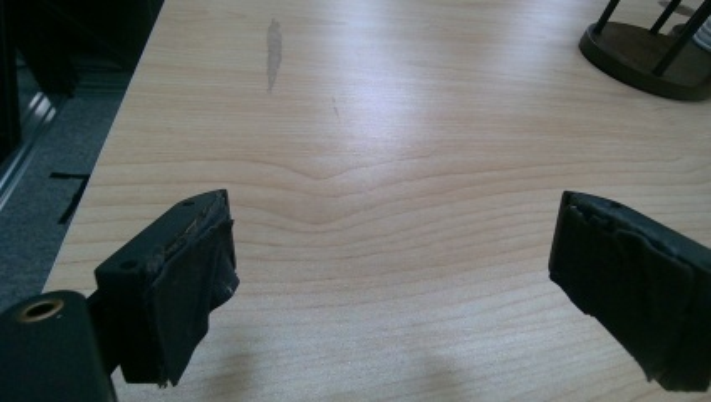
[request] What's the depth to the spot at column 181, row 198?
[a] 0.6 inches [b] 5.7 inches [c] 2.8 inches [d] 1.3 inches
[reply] b
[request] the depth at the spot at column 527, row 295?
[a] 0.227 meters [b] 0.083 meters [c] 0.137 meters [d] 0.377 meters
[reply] c
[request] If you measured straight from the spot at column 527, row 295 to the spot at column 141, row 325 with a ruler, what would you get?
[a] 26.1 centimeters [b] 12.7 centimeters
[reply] b
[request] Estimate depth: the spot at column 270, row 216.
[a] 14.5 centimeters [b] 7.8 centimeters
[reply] a
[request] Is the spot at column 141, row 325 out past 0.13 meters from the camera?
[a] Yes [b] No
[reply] b
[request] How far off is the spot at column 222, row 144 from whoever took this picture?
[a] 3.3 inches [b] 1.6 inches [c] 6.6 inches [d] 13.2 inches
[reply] c
